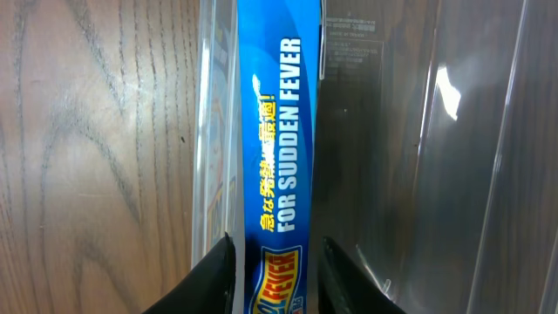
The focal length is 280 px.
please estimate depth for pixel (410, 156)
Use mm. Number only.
196
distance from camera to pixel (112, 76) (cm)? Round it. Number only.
19
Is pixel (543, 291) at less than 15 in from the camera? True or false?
true
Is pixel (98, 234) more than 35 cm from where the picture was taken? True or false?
false
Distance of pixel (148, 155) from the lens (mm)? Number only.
199
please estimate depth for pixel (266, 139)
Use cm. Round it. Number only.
8
